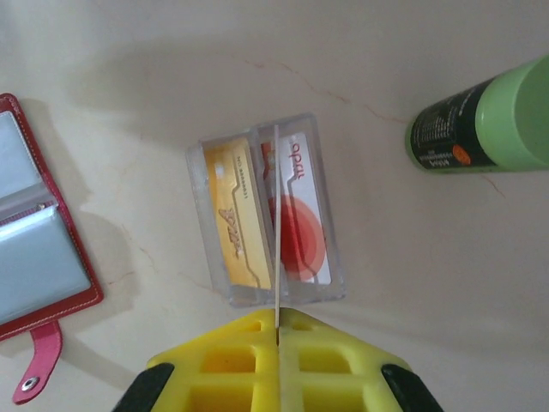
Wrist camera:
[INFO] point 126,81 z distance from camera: 0.232 meters.
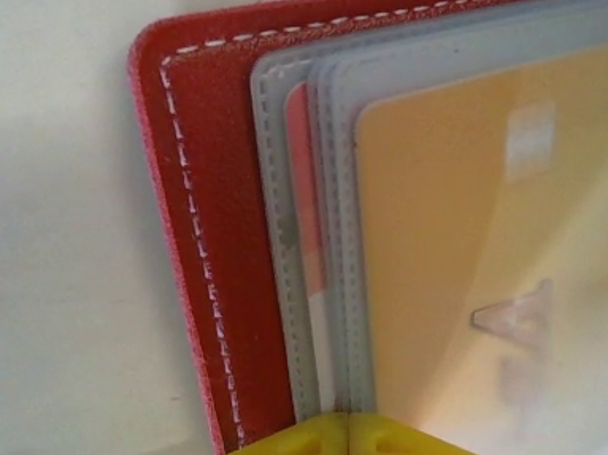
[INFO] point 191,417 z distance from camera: 0.090 meters.
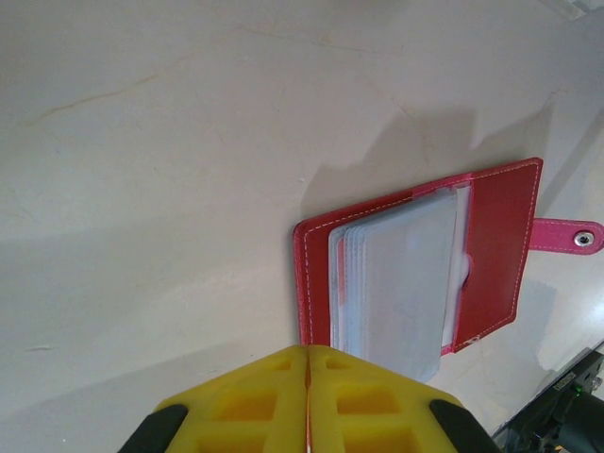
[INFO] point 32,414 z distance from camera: 0.095 meters.
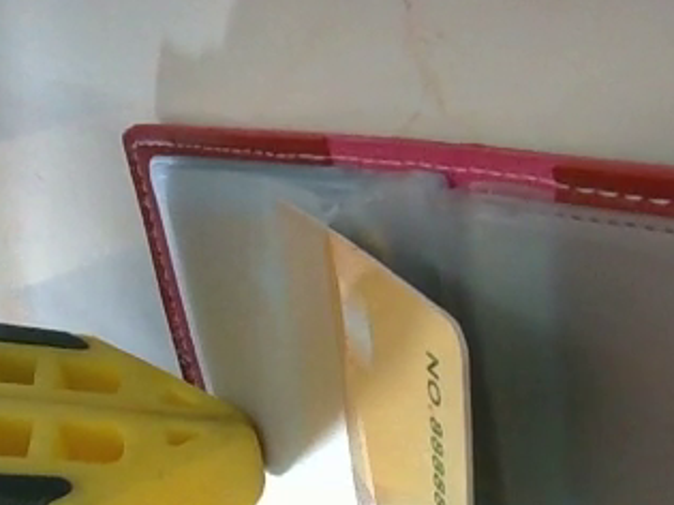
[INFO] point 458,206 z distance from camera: 0.102 meters.
